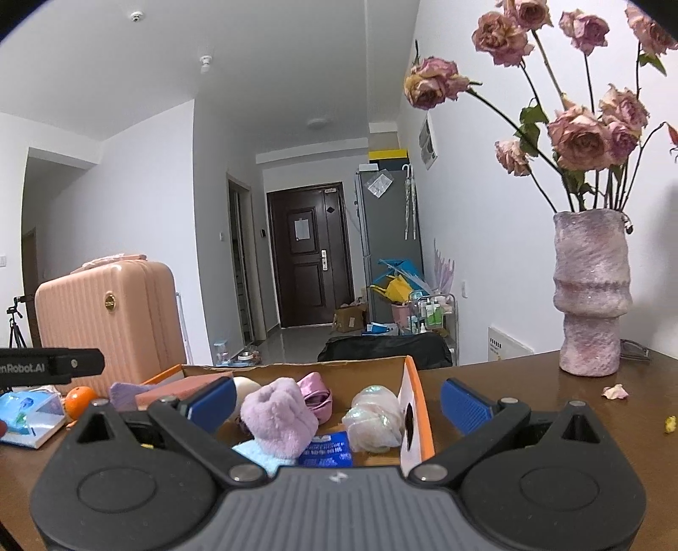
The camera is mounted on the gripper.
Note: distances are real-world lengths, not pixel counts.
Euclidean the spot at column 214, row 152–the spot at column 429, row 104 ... 10.7 feet
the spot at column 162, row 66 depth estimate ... 5.5 feet
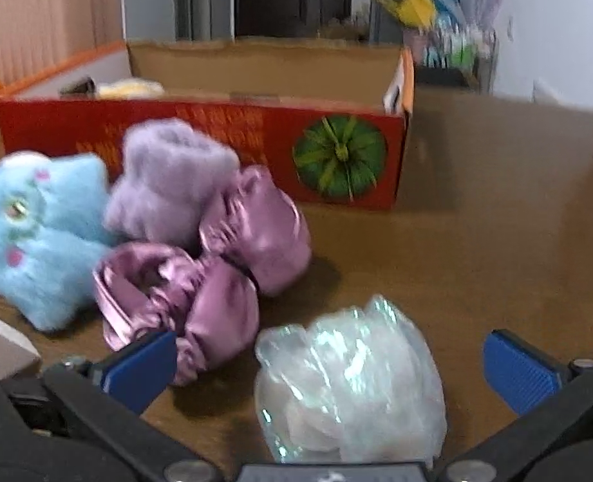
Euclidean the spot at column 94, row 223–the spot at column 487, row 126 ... 1.3 feet
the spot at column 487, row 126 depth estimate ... 1.5 feet
